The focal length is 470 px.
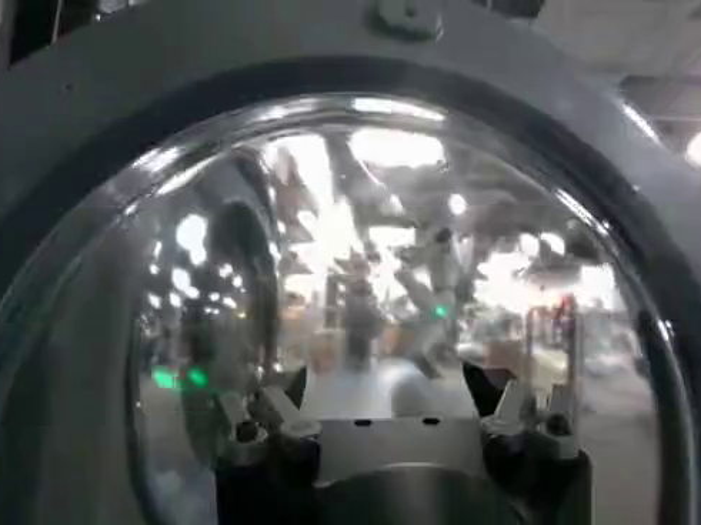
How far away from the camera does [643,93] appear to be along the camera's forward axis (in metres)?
5.473

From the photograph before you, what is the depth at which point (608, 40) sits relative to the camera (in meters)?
4.412

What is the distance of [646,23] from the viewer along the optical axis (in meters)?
4.106

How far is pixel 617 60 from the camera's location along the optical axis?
4.759 meters

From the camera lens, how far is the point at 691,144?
574.0 cm

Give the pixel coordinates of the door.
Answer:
(56, 130)
